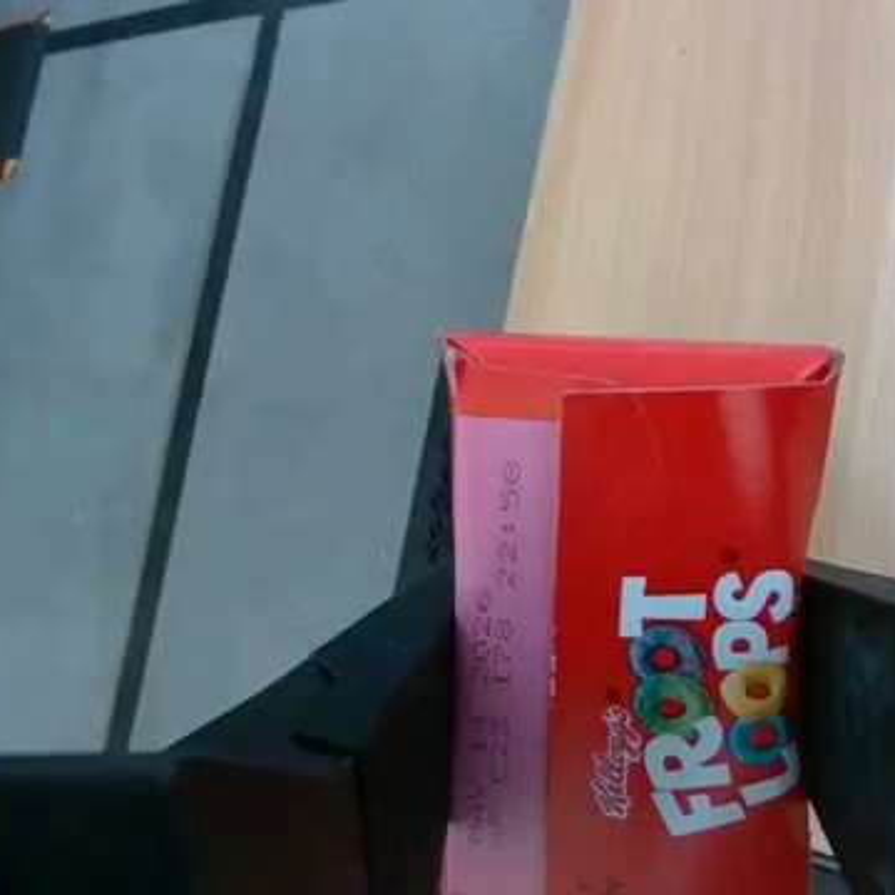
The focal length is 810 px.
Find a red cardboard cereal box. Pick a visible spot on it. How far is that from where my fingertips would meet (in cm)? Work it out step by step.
Where the fingertips would meet: at (609, 596), depth ≈ 11.0 cm
Red cardboard cereal box: at (640, 446), depth ≈ 8.1 cm
Forward = object depth - fingertip depth = 8.1 - 11.0 = -2.9 cm
Right of the fingertips ≈ 0.0 cm
Down from the fingertips ≈ -2.0 cm
Distance = sqrt(forward^2 + right^2 + down^2) = sqrt((-2.9)^2 + 0.0^2 + (-2.0)^2) = 3.5 cm
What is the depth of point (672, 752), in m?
0.084
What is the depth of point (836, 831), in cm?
8.2
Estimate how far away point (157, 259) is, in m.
1.879
